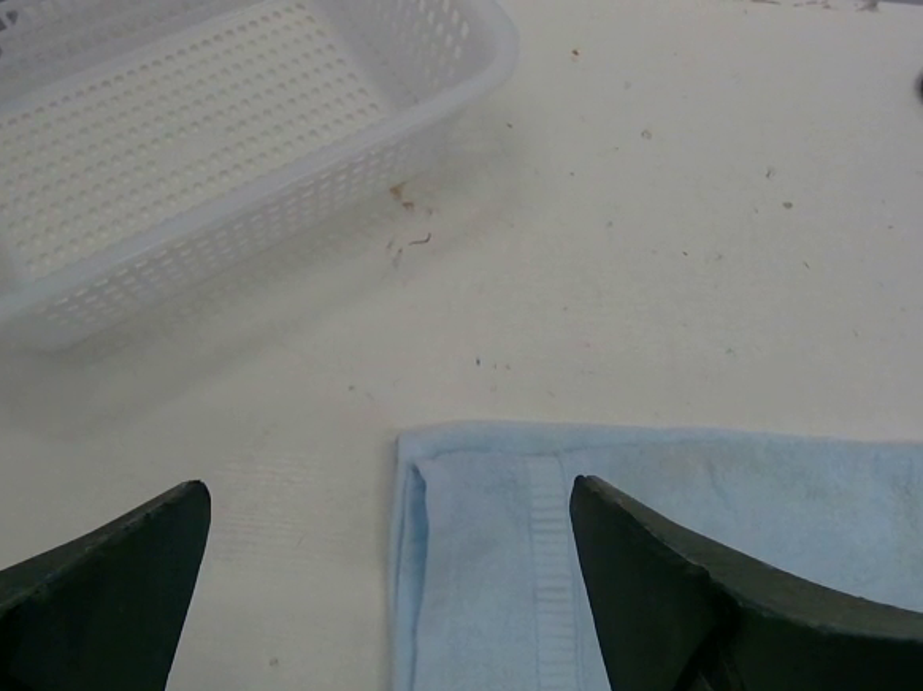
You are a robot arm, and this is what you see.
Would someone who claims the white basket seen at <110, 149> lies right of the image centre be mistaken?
Yes.
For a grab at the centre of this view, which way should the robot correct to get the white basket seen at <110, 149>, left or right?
Left.
